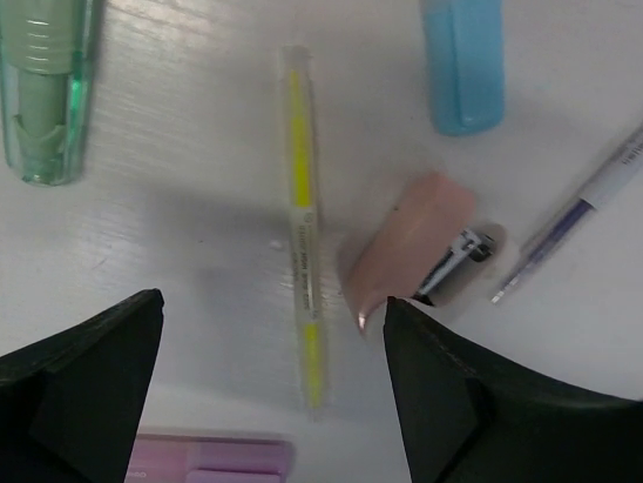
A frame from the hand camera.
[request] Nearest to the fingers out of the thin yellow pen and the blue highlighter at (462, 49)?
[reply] the thin yellow pen
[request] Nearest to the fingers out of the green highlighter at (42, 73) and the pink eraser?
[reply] the pink eraser
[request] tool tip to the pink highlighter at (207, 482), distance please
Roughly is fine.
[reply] 10 centimetres
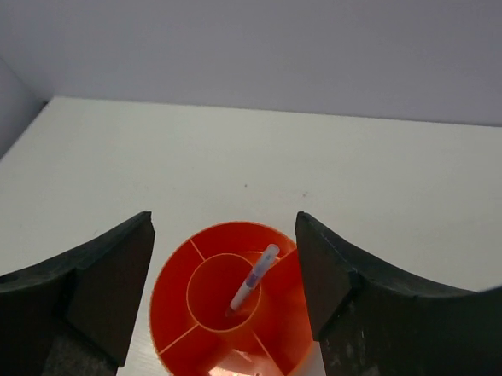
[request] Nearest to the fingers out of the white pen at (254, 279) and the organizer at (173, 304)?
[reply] the white pen
